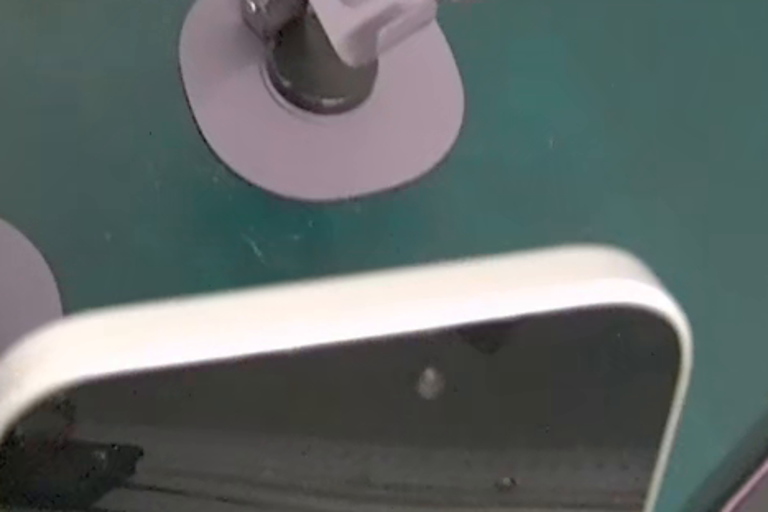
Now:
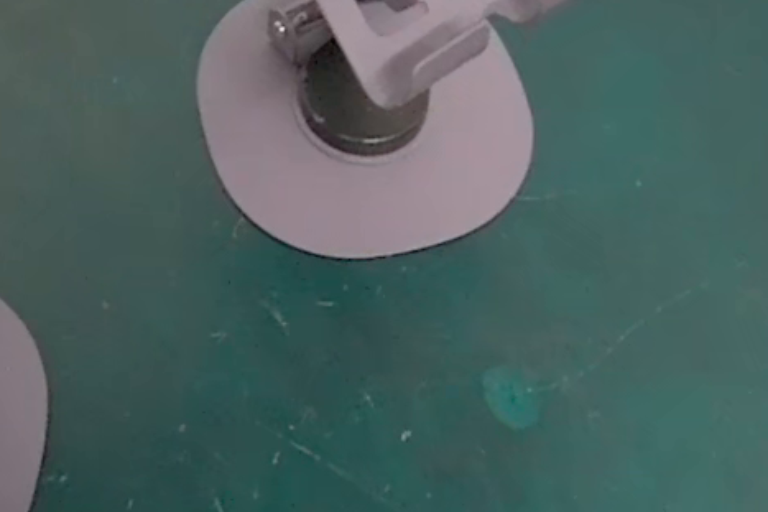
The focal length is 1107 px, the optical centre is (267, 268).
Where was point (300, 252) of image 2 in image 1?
[271, 194]
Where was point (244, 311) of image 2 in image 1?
[225, 243]
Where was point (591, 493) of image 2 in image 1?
hidden
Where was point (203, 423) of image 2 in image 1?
hidden
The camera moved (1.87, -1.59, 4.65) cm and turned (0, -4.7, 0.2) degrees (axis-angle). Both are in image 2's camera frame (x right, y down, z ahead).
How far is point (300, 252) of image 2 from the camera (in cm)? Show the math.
Match in image 1: (271, 194)
Lens distortion: small
Without the rotation = (271, 194) rotated by (0, 4.7, -0.2) degrees = (362, 194)
Parallax in x = 362 - 300 = 62 px
Pixels from centre = 362 - 267 = 95 px
Depth = (focal length × move right - pixels from centre × move ahead) / parallax = (1107 × 1.87 - 95 × 4.65) / 62 = (2070.09 - 441.75) / 62 = 1628.34 / 62 = 26.3 cm
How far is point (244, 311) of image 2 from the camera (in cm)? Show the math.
Match in image 1: (225, 243)
Lens distortion: small
Without the rotation = (225, 243) rotated by (0, 4.7, -0.2) degrees = (316, 243)
Parallax in x = 316 - 244 = 72 px
Pixels from centre = 316 - 267 = 49 px
Depth = (focal length × move right - pixels from centre × move ahead) / parallax = (1107 × 1.87 - 49 × 4.65) / 72 = (2070.09 - 227.85) / 72 = 1842.24 / 72 = 25.6 cm
